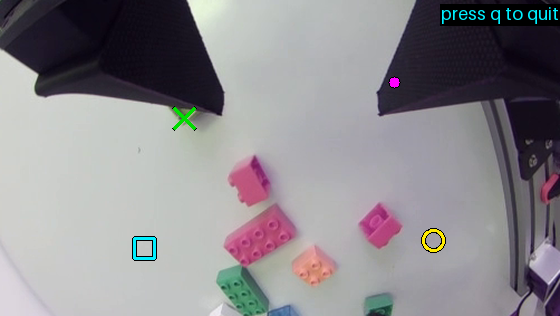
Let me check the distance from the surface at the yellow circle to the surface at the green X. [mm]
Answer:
288
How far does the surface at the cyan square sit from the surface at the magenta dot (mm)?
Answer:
291
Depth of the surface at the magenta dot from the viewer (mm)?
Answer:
95
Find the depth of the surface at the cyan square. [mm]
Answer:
251
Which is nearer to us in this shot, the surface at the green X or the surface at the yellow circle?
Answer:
surface at the green X
